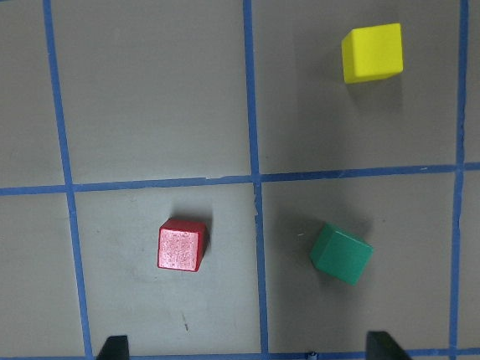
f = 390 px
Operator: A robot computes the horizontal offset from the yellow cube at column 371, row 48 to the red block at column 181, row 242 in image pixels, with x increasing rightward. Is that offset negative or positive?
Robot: Negative.
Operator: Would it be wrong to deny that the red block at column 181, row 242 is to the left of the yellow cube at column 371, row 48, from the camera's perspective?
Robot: Yes.
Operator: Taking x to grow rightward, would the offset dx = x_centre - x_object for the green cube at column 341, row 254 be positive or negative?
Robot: Negative.
